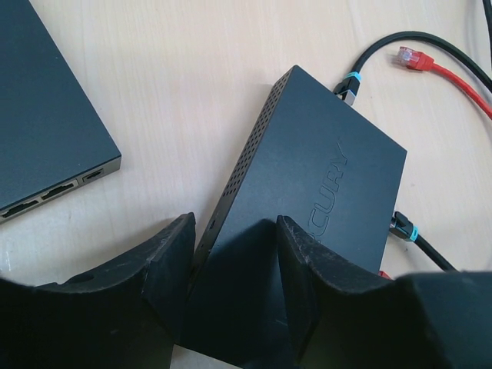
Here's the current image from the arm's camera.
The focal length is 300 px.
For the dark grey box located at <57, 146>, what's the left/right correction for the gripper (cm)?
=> I'd say 6.8 centimetres to the left.
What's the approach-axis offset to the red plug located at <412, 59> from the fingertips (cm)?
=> Around 16.1 centimetres forward.
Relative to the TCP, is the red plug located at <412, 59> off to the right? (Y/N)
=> Y
